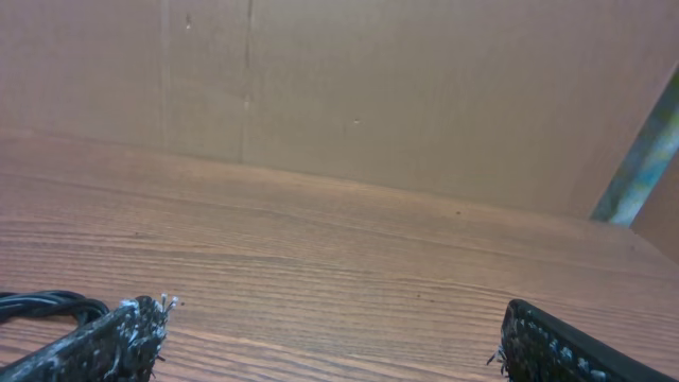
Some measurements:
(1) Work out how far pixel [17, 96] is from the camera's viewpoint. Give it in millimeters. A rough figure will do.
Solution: around 601 mm
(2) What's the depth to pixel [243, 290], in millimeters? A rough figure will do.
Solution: around 348 mm
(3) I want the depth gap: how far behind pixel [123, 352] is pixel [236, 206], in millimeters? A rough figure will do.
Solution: around 414 mm
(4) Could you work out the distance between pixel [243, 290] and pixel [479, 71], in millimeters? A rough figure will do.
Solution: around 483 mm
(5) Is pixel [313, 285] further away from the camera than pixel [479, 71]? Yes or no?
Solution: no
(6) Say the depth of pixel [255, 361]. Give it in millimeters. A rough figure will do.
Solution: around 279 mm
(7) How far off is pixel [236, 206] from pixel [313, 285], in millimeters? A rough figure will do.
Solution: around 188 mm
